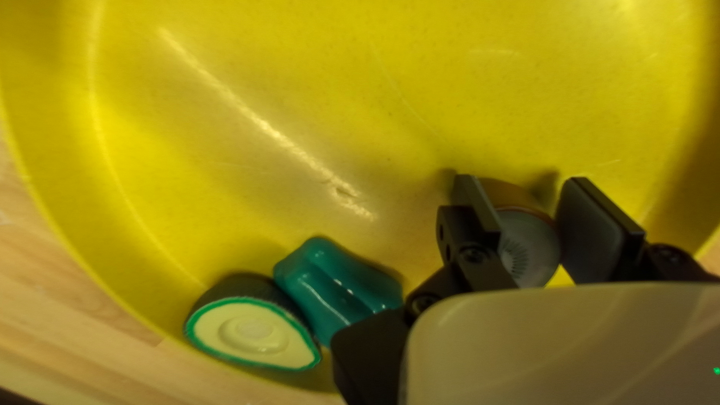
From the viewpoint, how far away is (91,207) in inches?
6.06

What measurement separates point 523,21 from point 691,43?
2.28 inches

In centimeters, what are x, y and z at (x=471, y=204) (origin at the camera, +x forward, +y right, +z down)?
(13.5, 3.8, -0.1)

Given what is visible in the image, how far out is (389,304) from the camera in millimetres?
176

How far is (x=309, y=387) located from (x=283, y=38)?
16.2 cm

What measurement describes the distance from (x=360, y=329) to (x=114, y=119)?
11.8 cm

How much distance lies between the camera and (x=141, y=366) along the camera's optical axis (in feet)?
0.752

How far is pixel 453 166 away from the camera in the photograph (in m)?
0.158

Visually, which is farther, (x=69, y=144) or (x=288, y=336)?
(x=288, y=336)

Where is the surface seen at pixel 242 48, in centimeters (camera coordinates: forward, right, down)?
(13.3, -3.9, -5.3)

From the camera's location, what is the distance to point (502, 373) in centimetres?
6.4

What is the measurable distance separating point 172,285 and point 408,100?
0.132 m

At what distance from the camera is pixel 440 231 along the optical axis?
0.493 feet

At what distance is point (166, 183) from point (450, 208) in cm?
11.2

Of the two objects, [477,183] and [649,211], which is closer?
[477,183]

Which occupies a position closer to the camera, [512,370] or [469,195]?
[512,370]

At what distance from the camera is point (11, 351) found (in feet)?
0.724

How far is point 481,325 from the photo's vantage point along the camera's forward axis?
72 mm

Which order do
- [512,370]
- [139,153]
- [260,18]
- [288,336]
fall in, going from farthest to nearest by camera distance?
[288,336] → [139,153] → [260,18] → [512,370]

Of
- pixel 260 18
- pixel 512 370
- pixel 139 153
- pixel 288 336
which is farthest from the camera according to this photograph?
pixel 288 336

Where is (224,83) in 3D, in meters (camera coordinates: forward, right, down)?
(0.139, -0.047, -0.043)

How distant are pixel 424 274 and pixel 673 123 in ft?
0.376

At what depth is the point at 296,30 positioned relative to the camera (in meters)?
0.130
